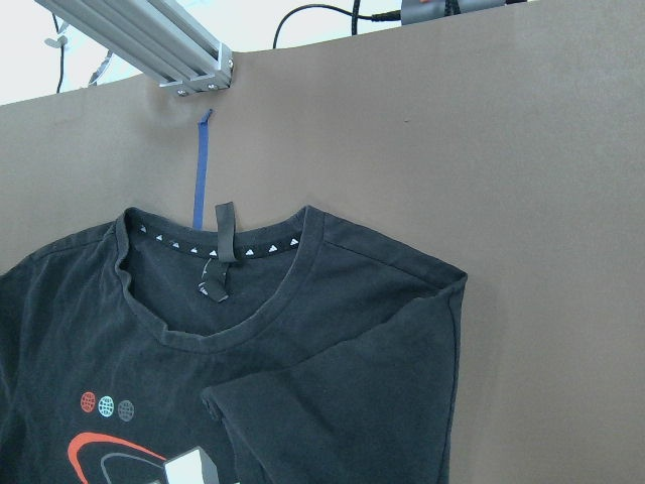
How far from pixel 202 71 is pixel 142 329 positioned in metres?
0.23

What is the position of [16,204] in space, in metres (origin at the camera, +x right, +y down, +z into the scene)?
(-0.335, -0.040, 0.506)

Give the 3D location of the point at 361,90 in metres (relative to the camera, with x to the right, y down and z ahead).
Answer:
(0.030, -0.120, 0.373)

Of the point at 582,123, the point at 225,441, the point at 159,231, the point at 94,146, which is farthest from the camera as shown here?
the point at 94,146

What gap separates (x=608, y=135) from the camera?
304mm

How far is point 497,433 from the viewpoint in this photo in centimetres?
30.3

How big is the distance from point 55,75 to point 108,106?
285mm

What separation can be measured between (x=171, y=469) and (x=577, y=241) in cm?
35.5

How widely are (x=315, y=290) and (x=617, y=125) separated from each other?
23.4 centimetres

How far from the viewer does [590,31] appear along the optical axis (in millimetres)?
317

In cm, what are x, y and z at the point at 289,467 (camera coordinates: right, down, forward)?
(-2.3, 15.2, 31.2)

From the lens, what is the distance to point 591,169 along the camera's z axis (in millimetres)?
305

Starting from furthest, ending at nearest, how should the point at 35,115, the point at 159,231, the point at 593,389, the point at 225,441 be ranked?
the point at 35,115
the point at 159,231
the point at 225,441
the point at 593,389

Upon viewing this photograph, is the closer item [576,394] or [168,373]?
[576,394]

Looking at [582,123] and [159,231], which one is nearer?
[582,123]

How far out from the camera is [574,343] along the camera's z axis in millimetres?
294

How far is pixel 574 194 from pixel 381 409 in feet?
0.63

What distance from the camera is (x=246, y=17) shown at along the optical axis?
0.56 m

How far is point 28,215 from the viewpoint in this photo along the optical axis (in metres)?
0.50

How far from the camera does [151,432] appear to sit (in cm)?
39.4

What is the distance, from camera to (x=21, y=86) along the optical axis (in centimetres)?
70.2

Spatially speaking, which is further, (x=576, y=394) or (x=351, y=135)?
(x=351, y=135)

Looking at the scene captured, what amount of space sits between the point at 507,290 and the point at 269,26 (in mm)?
404
